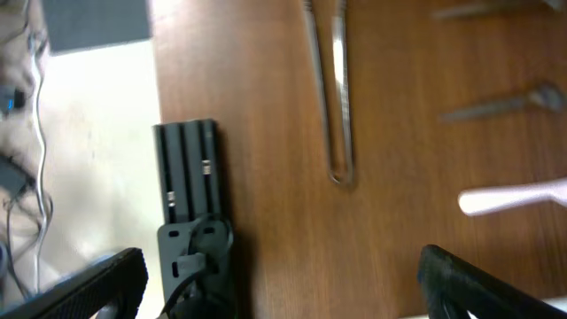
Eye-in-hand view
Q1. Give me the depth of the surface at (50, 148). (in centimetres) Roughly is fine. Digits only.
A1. 76

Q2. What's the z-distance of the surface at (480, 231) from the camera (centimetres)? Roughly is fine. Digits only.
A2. 30

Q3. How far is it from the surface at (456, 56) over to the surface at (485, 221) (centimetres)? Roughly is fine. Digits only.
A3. 18

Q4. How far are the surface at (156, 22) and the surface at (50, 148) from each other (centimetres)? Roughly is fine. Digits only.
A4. 66

